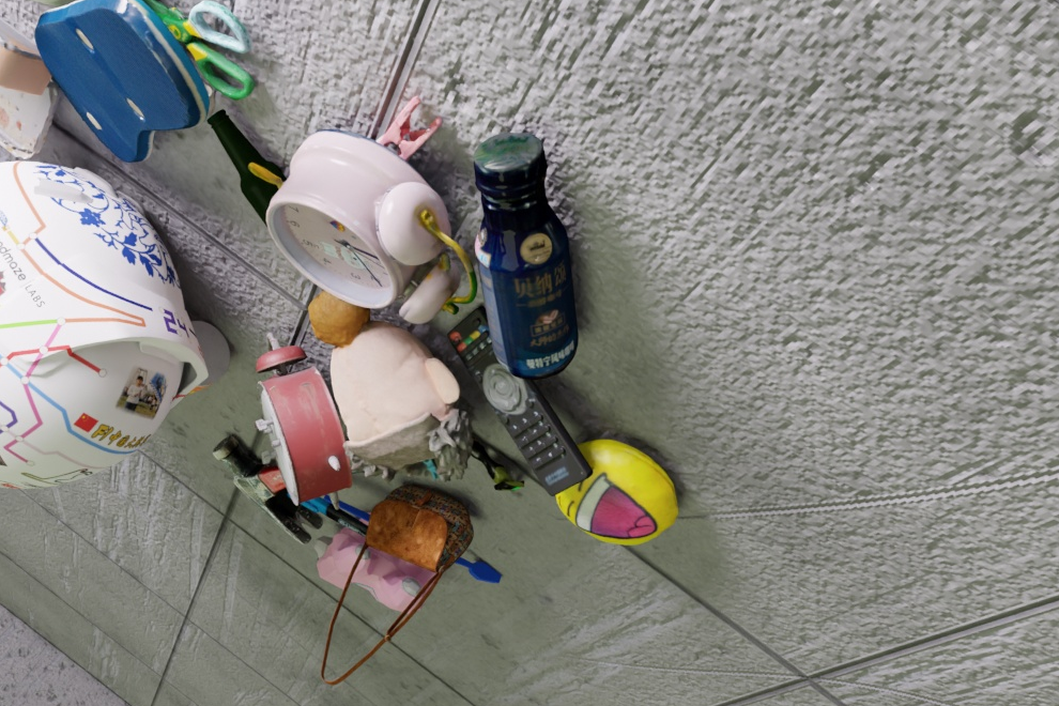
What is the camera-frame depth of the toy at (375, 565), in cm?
101.0
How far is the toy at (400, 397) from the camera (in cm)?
74.7
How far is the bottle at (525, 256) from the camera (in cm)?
59.5
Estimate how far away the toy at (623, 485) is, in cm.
71.7
